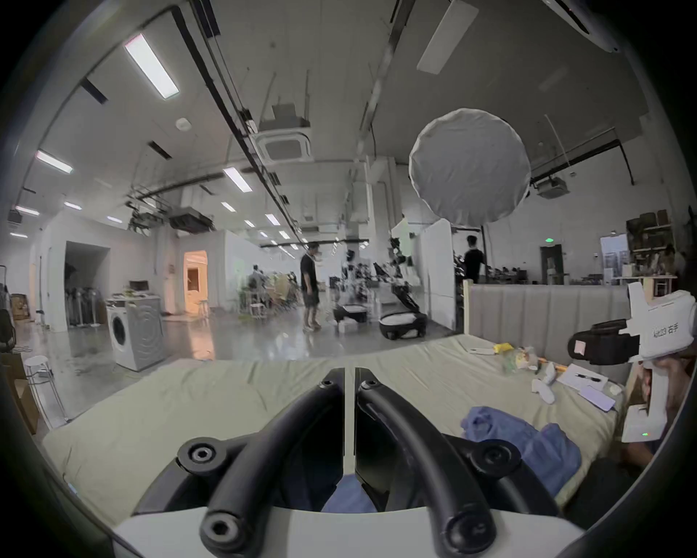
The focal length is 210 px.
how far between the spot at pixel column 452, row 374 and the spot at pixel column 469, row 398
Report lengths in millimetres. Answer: It comes to 150 millimeters.
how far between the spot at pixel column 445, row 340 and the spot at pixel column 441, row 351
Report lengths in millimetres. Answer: It comes to 133 millimeters.
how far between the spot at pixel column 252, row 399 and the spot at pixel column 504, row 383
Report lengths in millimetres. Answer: It comes to 846 millimeters.
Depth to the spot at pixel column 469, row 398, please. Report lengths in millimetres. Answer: 500 millimeters from the camera.
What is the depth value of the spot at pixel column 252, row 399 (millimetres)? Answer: About 551 millimeters.
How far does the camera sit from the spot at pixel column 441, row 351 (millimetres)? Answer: It's roughly 856 millimeters from the lens.
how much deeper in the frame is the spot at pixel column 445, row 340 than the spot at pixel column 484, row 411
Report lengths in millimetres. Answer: 566 millimeters farther.
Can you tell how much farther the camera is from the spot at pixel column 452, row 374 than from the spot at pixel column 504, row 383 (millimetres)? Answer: 130 millimeters farther.
